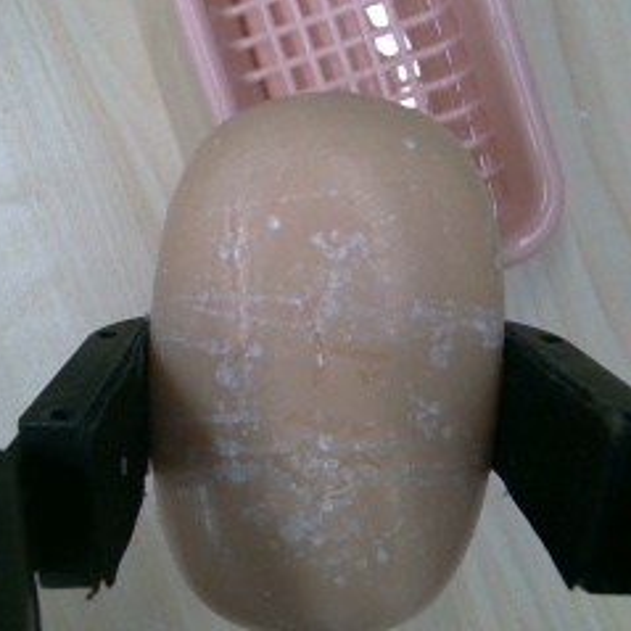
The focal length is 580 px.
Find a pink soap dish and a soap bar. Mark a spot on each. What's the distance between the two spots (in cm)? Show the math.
Pink soap dish: pixel (418, 51), depth ≈ 16.6 cm
Soap bar: pixel (328, 312), depth ≈ 7.4 cm
Offset across the image ≈ 8.4 cm
Depth offset = 16.6 - 7.4 = 9.2 cm
Distance = sqrt(offset across the image^2 + depth offset^2) = sqrt(8.4^2 + 9.2^2) = 12.5 cm
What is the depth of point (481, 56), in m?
0.157
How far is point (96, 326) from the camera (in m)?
0.186
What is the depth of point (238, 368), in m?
0.076
